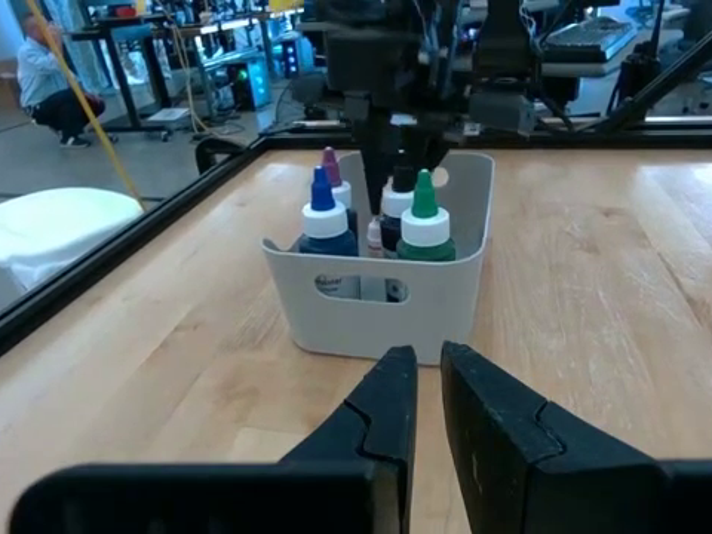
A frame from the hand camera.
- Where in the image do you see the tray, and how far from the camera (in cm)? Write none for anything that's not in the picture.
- 376,289, 29 cm
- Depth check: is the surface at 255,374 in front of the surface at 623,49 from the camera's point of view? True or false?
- true
